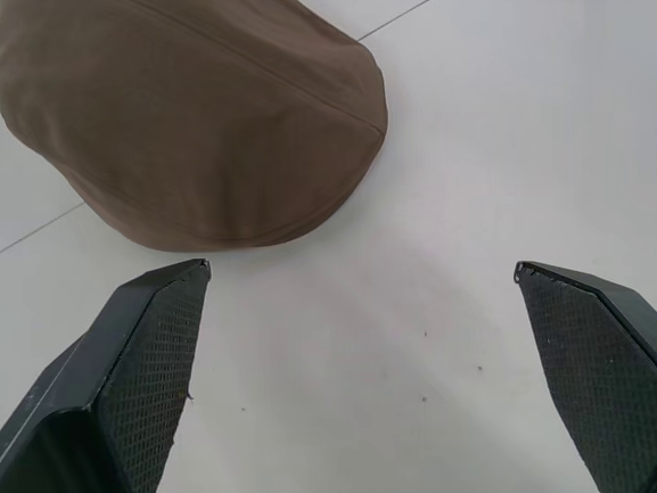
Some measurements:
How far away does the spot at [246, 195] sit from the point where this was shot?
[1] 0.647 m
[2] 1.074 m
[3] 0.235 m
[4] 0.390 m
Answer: [3] 0.235 m
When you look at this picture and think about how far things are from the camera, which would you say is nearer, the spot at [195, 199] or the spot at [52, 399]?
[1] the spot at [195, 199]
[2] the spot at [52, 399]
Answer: [2] the spot at [52, 399]
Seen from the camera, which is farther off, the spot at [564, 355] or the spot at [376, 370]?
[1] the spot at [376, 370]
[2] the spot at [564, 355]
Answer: [1] the spot at [376, 370]
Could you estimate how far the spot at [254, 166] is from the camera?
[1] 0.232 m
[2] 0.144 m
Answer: [1] 0.232 m
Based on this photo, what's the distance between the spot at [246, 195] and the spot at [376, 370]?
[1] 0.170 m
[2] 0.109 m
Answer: [2] 0.109 m
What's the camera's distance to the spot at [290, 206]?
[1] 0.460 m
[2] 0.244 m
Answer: [2] 0.244 m
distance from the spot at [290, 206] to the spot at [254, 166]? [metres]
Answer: 0.029 m
